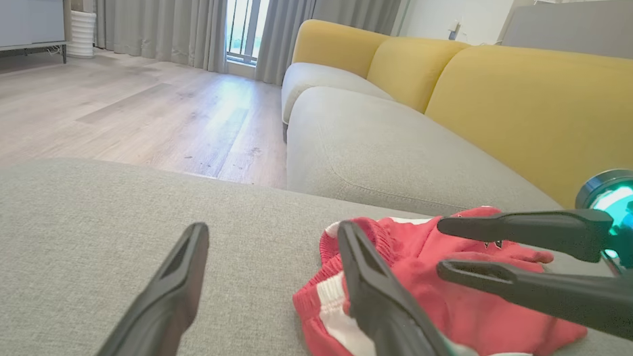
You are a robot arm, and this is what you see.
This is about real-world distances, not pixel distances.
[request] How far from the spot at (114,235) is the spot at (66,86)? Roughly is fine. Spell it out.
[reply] two hundred sixteen centimetres
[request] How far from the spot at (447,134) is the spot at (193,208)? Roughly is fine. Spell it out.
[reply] one hundred three centimetres
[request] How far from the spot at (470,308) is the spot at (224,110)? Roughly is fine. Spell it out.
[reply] two hundred eleven centimetres
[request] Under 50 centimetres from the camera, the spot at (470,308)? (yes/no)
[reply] yes
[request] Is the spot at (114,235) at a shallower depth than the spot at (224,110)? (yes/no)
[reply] yes
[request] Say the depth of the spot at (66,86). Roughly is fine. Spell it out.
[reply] one hundred eighty-four centimetres
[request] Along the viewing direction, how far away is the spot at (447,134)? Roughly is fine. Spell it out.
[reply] one hundred seventeen centimetres
